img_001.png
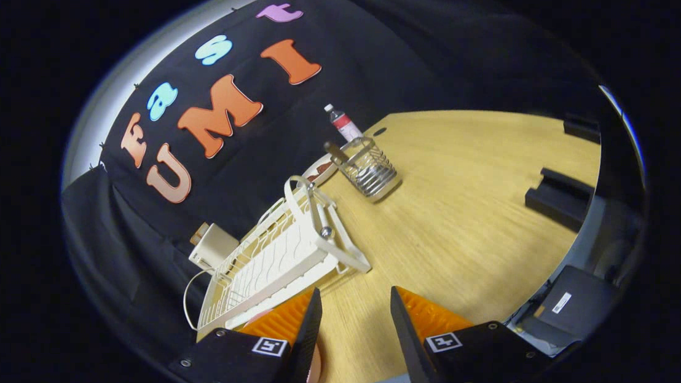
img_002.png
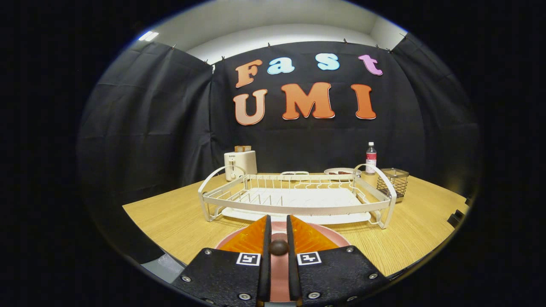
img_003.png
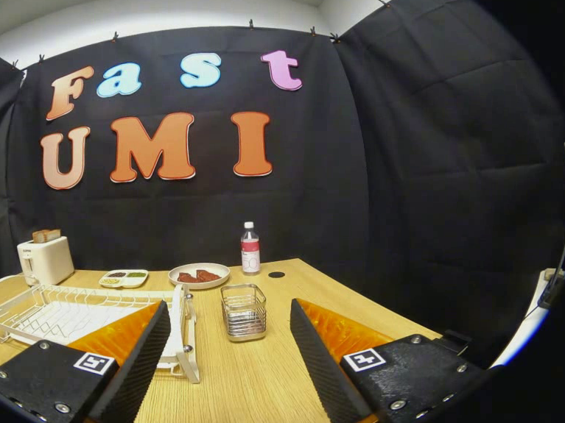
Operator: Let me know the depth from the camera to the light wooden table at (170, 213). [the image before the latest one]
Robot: Approximately 283 millimeters.
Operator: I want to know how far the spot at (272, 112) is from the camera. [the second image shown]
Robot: Approximately 928 millimeters.
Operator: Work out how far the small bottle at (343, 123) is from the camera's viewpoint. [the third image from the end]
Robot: Approximately 620 millimeters.
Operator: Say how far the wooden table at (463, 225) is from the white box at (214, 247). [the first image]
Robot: Approximately 714 millimeters.
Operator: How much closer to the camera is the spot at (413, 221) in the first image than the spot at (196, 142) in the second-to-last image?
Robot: 743 millimeters.
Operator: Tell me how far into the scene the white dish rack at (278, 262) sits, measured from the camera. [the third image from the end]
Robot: Approximately 364 millimeters.
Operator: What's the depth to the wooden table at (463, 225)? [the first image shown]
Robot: Approximately 171 millimeters.
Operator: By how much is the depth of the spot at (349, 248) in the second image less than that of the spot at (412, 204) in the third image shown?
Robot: 764 millimeters.
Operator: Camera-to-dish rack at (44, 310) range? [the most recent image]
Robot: Approximately 293 millimeters.
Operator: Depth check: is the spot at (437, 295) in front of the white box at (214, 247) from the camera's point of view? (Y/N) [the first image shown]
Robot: Y.
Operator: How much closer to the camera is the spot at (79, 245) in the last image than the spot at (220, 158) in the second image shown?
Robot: 342 millimeters.
